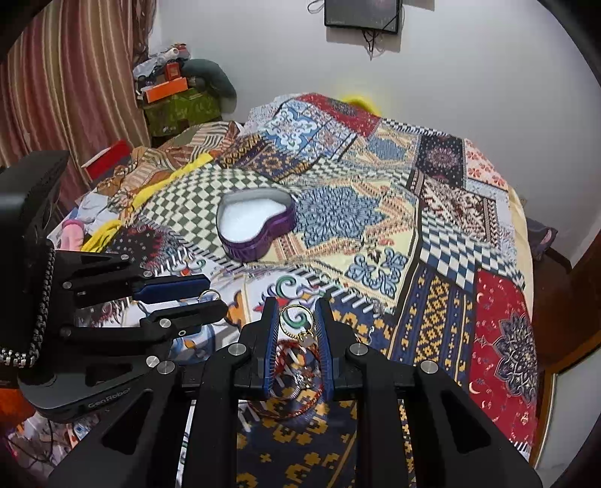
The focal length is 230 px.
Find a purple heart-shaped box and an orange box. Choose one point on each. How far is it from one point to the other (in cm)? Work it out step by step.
Purple heart-shaped box: at (247, 251), depth ≈ 25.2 cm
Orange box: at (178, 85), depth ≈ 107.0 cm
Offset across the image ≈ 123.8 cm
Depth offset = 107.0 − 25.2 = 81.8 cm
Total distance = √(offset across the image² + depth offset²) = √(123.8² + 81.8²) = 148.4 cm
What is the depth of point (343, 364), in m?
0.07
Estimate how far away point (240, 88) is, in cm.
135.6
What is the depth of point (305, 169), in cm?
46.2
